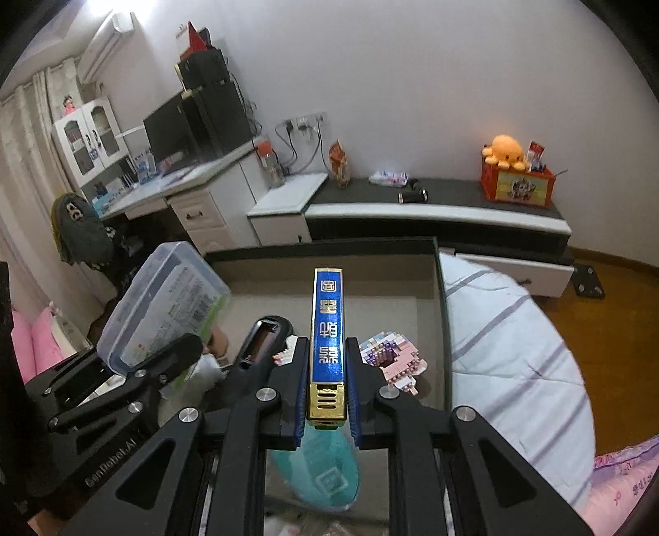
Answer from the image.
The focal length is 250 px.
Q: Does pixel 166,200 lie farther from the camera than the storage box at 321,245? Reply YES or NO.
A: YES
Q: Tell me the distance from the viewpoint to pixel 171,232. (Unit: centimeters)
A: I'd say 207.4 centimeters.
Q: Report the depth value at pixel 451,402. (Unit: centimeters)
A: Its depth is about 12.4 centimeters.
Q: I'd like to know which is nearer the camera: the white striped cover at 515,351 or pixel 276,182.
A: The white striped cover at 515,351, by the look of it.
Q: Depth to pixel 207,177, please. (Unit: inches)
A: Maybe 36.0 inches.
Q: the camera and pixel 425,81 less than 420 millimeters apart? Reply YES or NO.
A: NO
